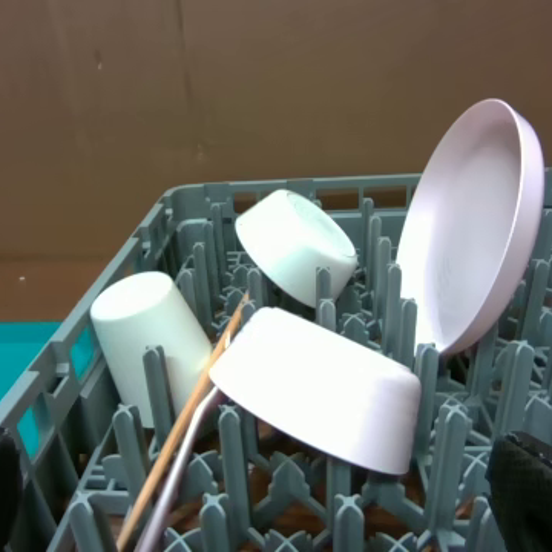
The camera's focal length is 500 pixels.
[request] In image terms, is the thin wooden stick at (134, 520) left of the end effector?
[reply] Yes.
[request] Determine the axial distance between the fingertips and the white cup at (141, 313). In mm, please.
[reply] Around 191 mm to go.
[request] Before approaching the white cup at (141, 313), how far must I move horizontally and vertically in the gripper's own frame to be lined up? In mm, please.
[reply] Go 69 mm to the left and 76 mm down.
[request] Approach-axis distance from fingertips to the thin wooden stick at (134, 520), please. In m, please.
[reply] Estimated 0.095 m.
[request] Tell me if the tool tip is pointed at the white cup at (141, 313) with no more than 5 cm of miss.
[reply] No.
